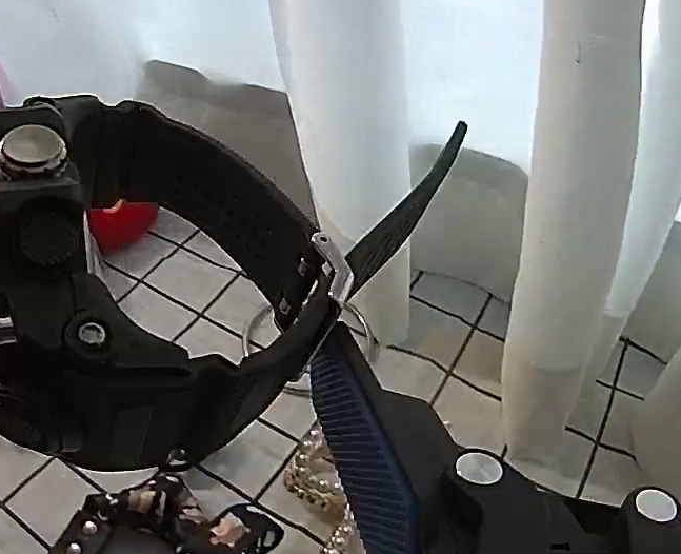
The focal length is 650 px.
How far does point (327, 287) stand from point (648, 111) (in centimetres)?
17.6

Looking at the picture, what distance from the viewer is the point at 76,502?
28.2cm

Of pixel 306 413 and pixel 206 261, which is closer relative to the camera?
pixel 306 413

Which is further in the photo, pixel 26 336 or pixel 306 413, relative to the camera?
pixel 306 413

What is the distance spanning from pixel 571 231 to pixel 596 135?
0.134 ft

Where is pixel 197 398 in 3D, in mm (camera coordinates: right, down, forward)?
(-23, 21, 107)

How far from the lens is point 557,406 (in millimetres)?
288

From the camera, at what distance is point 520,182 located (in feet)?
1.130

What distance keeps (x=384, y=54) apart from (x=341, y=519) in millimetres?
205

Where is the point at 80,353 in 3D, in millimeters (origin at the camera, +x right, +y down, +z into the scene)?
(-41, 13, 98)

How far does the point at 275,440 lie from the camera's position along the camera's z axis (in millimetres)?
319

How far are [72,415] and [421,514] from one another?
62 millimetres

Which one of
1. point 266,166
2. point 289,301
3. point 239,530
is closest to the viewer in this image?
point 289,301

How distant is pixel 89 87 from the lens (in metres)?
0.363

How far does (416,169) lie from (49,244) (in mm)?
285

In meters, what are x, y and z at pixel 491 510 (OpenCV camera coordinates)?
(0.021, 0.030, 0.079)

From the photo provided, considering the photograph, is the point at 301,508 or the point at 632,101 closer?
the point at 632,101

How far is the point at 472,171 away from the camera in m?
0.357

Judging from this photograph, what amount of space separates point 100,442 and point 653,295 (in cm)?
32.9

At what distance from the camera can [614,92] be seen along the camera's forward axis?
0.186 meters

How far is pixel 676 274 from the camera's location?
33.0 centimetres

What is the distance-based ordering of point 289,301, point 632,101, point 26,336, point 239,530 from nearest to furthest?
1. point 26,336
2. point 289,301
3. point 632,101
4. point 239,530

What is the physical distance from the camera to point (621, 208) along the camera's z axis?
22.0 centimetres
